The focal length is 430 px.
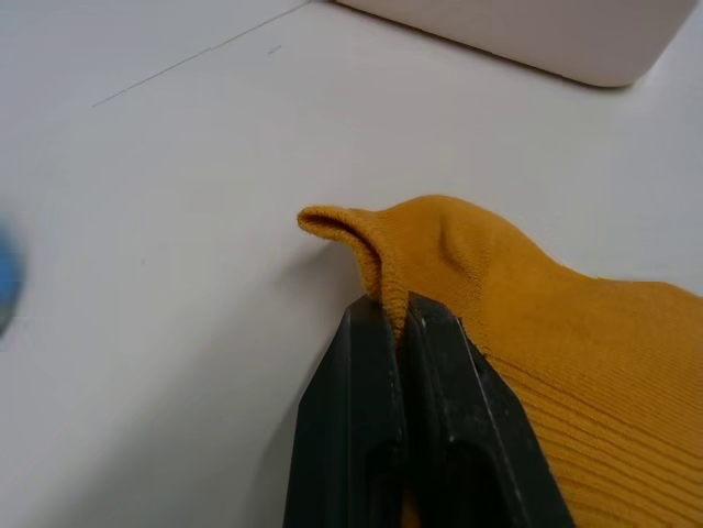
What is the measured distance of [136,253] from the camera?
11.8cm

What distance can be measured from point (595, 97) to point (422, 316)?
0.612ft

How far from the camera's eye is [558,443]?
0.083 metres

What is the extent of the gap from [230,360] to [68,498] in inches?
1.51

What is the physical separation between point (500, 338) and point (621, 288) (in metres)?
0.040

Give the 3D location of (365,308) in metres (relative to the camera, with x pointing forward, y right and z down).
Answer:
(0.084, 0.002, 0.009)

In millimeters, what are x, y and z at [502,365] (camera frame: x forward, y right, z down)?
(94, 33, 22)

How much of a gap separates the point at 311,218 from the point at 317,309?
23mm

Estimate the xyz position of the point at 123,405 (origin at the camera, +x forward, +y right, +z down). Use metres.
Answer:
(0.092, -0.049, 0.030)

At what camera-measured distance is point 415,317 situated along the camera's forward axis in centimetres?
7.8

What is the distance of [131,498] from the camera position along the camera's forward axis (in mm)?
80

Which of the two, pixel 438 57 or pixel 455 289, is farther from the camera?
pixel 438 57

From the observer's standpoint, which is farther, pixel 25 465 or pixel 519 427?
pixel 25 465

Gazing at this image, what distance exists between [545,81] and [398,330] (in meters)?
0.185

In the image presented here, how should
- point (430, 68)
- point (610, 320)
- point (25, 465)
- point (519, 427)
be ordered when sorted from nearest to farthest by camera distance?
point (519, 427) → point (25, 465) → point (610, 320) → point (430, 68)

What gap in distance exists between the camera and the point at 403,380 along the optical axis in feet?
0.248

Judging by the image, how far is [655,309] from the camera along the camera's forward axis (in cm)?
10.8

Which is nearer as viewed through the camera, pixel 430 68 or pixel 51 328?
pixel 51 328

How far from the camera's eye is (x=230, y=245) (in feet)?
0.397

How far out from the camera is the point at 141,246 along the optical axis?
12.0cm

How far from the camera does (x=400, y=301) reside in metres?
0.084

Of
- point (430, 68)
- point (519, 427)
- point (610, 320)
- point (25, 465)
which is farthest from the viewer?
point (430, 68)
